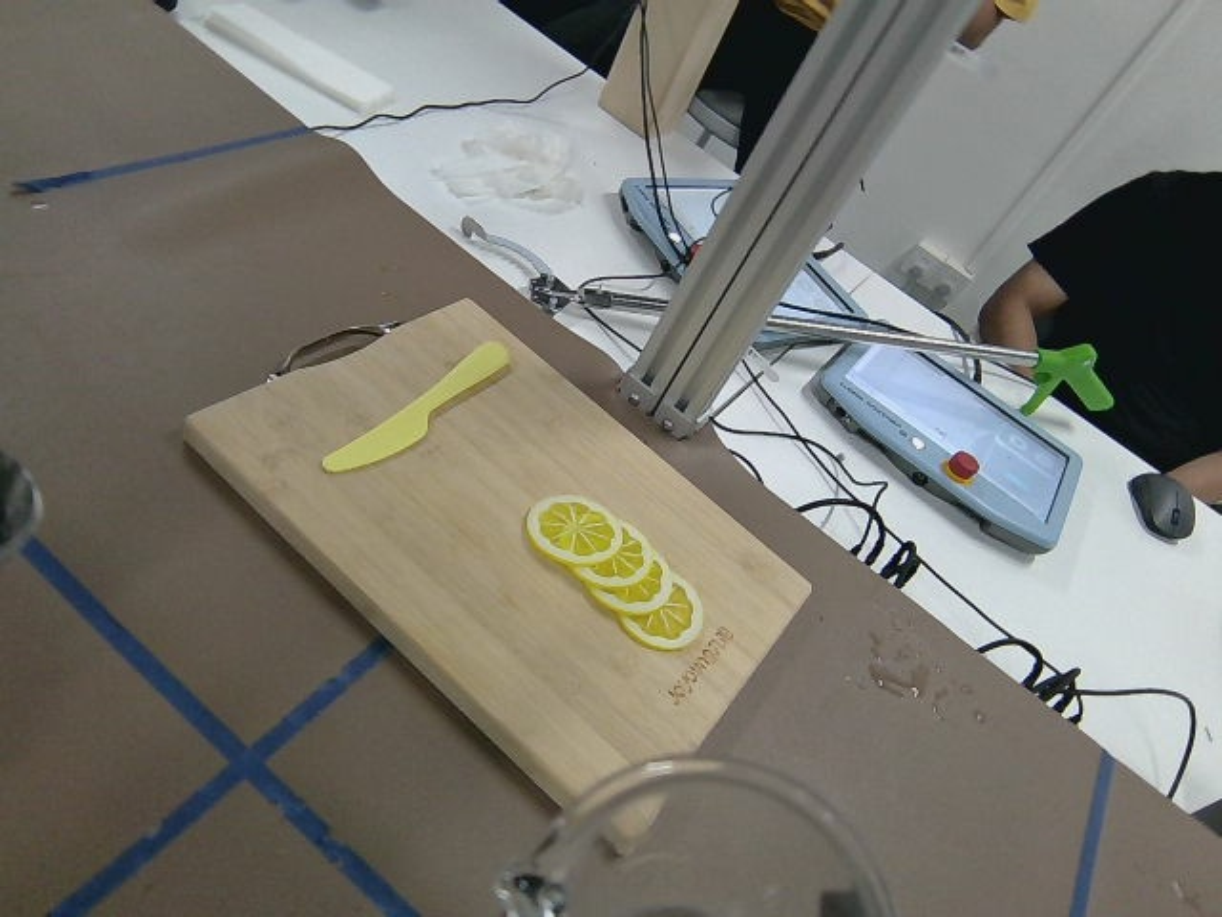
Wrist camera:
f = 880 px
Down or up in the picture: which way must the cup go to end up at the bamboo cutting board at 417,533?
up
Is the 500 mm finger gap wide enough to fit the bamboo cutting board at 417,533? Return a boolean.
true
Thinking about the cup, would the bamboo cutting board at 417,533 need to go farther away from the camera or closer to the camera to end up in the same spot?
closer
